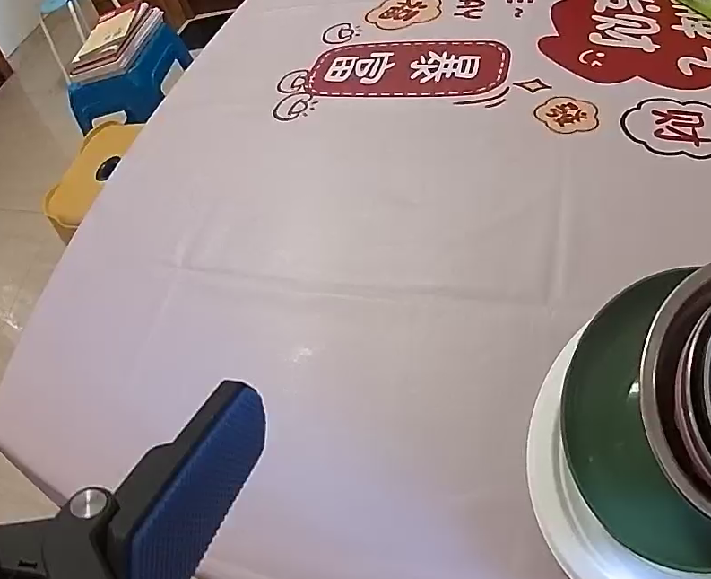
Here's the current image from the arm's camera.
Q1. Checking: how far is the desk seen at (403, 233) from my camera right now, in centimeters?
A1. about 40.8 centimeters

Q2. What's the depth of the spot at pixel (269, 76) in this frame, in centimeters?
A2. about 57.3 centimeters

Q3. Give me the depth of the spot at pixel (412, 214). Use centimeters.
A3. about 41.5 centimeters

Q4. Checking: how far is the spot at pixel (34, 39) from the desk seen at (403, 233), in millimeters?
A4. about 3822 millimeters

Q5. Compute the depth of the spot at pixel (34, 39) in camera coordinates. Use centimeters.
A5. about 302.5 centimeters

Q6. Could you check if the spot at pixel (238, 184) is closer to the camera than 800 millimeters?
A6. yes

